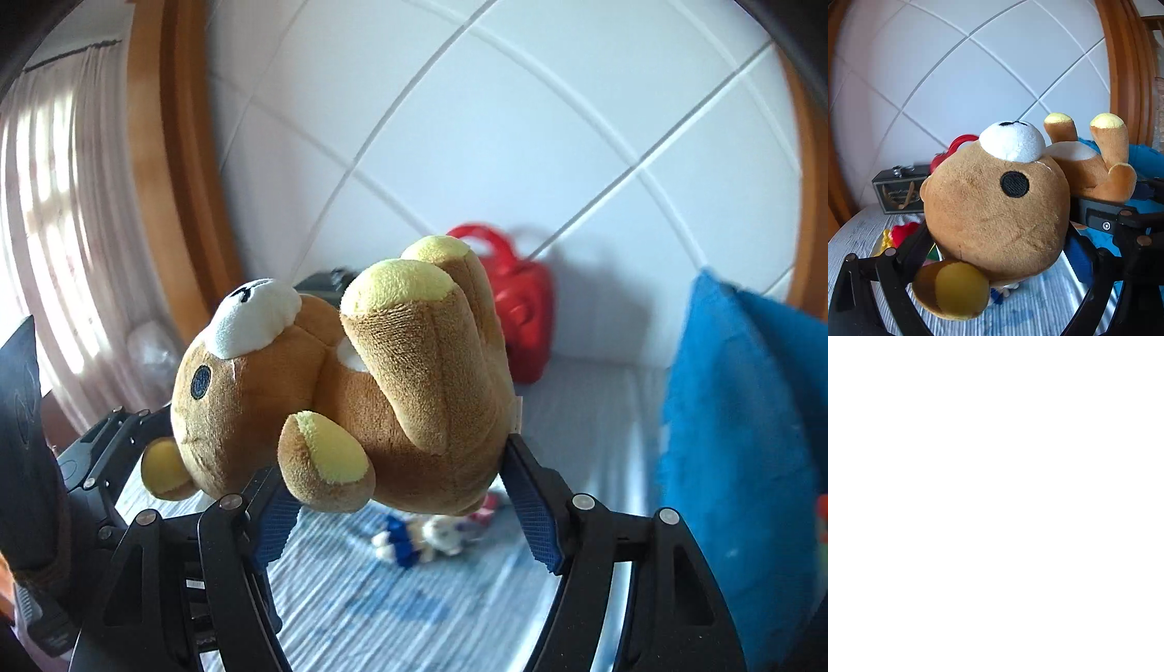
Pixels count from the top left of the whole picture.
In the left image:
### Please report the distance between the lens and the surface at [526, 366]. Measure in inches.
21.1 inches

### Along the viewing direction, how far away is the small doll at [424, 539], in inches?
13.5 inches

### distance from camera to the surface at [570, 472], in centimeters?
41.5 centimeters

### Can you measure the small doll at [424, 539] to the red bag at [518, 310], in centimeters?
35.7 centimeters

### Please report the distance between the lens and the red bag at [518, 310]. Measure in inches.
18.9 inches

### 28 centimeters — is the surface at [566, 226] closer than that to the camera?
nope

